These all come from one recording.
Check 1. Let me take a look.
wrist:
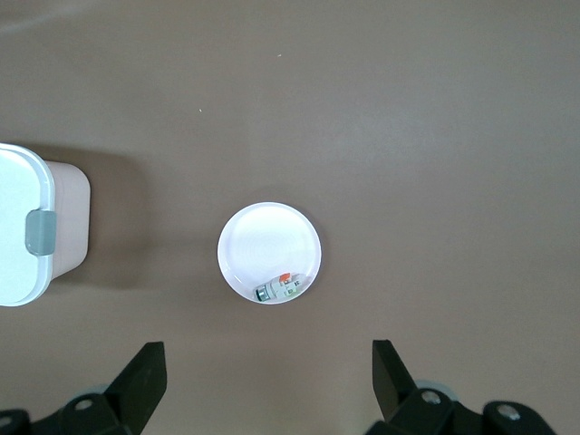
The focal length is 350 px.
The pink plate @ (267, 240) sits 63.2 cm from the camera.
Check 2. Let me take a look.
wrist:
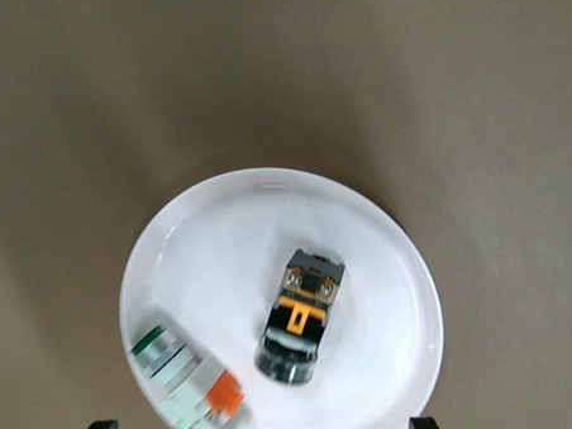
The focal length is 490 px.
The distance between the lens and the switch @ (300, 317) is 24.3 cm.
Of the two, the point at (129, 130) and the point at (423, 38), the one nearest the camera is the point at (423, 38).
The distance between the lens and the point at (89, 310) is 31.0 cm.
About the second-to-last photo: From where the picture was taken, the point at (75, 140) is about 63.5 cm away.
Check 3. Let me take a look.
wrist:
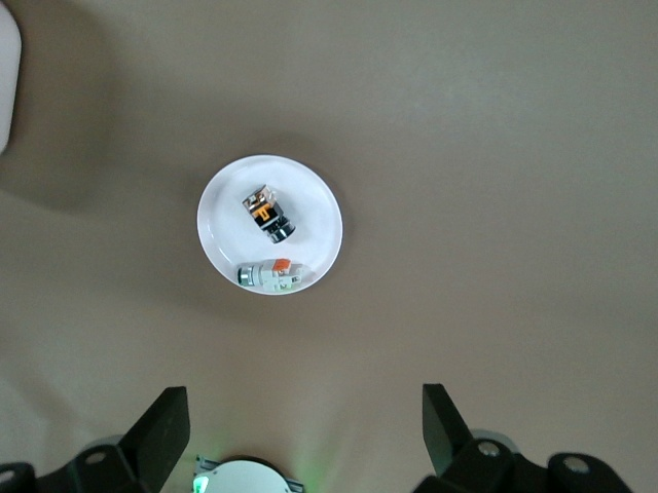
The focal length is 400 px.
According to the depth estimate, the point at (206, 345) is 58.7 cm from the camera.
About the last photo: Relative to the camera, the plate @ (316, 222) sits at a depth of 50.6 cm.
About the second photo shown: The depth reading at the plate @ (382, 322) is 26.6 cm.
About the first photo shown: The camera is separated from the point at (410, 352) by 65.0 cm.
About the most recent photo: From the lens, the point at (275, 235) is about 48.9 cm away.
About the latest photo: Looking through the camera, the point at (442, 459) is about 12.2 cm away.
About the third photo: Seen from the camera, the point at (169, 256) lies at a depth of 54.0 cm.
